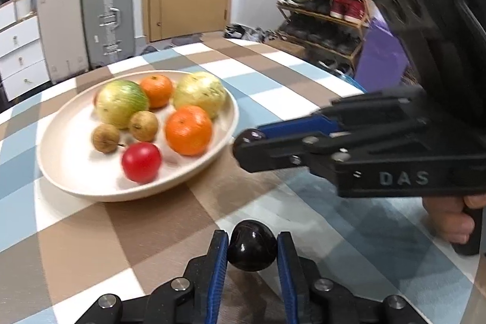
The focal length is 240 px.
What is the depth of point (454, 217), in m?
0.12
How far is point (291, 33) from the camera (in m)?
1.48
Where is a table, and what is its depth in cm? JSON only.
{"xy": [73, 240], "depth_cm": 13.3}
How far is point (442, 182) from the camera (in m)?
0.07
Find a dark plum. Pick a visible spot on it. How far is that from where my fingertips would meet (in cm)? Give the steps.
Where the fingertips would meet: at (251, 237), depth ≈ 13.1 cm
Dark plum: at (252, 250), depth ≈ 11.3 cm
Ahead = object depth - fingertip depth = 11.3 - 13.1 = -1.8 cm
Right of the fingertips ≈ 0.0 cm
Down from the fingertips ≈ 0.2 cm
Total distance = √(ahead² + right² + down²) = √((-1.8)² + 0.0² + 0.2²) = 1.8 cm
